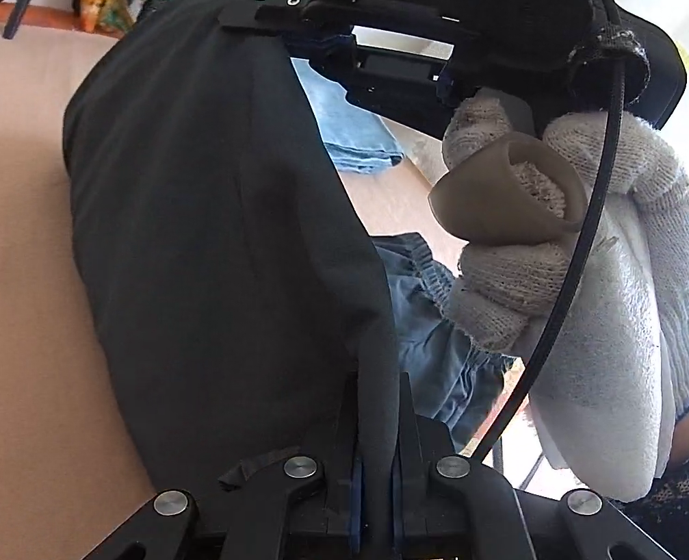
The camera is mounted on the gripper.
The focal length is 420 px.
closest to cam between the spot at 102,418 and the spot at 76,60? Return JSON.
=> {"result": "spot at 102,418"}
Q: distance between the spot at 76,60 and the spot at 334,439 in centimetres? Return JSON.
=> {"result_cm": 50}
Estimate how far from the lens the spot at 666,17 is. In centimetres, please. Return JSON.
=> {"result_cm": 91}
